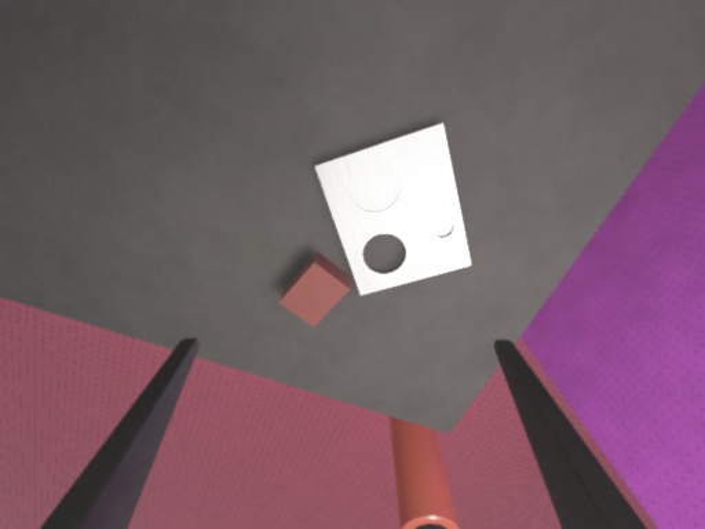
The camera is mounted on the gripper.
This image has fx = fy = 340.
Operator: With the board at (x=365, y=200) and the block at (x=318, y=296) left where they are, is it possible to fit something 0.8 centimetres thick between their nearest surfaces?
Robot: nope
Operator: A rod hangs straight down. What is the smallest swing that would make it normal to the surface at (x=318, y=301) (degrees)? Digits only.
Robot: 0
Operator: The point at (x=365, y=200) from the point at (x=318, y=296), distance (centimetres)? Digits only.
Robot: 10.6
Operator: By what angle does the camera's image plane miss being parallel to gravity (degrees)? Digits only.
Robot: 66
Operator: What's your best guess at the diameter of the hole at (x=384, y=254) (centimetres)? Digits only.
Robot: 4.5
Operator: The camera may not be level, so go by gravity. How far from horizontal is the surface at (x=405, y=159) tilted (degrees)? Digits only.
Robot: 0
